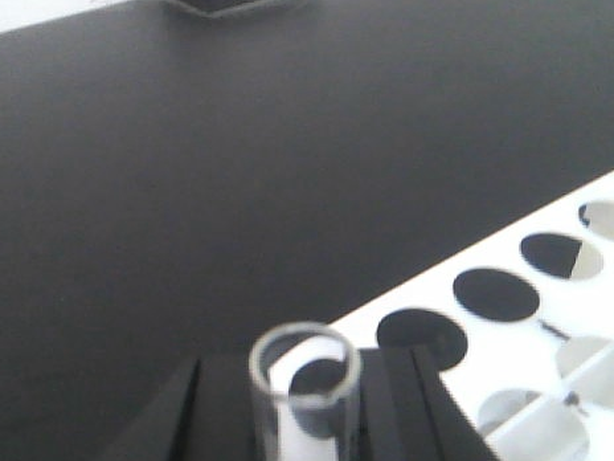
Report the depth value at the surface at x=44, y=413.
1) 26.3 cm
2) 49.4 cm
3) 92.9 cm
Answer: 1
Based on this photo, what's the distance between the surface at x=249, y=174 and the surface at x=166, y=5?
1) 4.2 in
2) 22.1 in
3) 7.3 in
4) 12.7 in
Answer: 4
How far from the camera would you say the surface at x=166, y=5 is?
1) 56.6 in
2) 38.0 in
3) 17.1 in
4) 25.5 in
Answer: 4
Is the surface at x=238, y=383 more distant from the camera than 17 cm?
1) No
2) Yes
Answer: 1
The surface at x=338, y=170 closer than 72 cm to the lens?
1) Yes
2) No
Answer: 1
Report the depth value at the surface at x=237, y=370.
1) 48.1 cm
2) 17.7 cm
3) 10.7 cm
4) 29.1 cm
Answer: 3
